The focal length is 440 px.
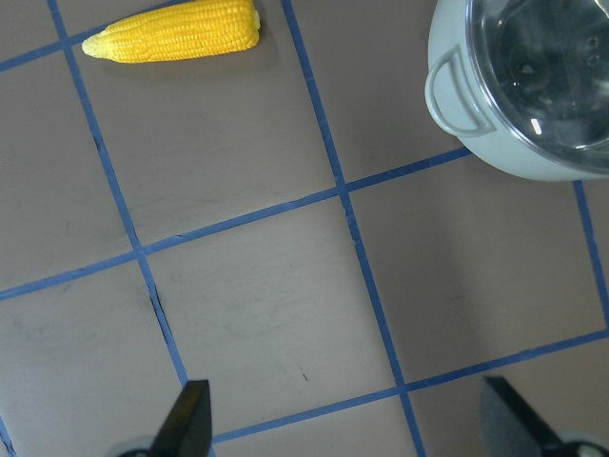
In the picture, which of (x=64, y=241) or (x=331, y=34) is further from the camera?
(x=64, y=241)

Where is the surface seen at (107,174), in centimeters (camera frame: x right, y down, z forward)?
(-22.4, -5.9, 48.9)

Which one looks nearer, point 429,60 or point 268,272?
point 429,60

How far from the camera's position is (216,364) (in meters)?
0.51

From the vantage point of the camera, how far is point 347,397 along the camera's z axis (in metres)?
0.51

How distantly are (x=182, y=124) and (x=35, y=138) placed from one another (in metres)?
0.17

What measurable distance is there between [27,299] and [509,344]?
55.5cm

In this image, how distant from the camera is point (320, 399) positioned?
20.09 inches

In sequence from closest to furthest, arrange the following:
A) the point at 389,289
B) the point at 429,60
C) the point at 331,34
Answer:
1. the point at 429,60
2. the point at 331,34
3. the point at 389,289

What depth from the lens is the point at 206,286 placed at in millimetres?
500

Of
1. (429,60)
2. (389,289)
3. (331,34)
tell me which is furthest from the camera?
(389,289)

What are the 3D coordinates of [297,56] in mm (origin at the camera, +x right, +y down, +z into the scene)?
(-12, -181, 465)

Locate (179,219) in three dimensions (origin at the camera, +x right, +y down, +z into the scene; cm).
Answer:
(-14.4, -0.9, 49.2)

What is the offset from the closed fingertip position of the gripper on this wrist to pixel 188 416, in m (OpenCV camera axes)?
(-0.045, -0.006, -0.039)

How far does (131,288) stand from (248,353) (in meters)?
0.15

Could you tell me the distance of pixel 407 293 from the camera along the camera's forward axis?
0.49 m

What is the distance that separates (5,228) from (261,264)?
0.975 ft

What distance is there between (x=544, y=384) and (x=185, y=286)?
421mm

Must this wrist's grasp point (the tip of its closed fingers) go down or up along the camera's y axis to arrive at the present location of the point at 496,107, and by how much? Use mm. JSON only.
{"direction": "up", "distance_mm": 150}

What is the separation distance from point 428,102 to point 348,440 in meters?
0.39

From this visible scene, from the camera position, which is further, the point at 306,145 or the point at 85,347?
the point at 85,347

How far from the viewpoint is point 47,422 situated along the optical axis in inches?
20.89

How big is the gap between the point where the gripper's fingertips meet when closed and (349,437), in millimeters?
402

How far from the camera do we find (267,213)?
1.595ft

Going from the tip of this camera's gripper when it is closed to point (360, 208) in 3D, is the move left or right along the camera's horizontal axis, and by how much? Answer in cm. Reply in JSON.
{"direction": "right", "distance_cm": 4.5}

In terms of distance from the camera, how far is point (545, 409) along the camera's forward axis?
1.635 feet

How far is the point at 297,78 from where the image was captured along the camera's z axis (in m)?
0.47
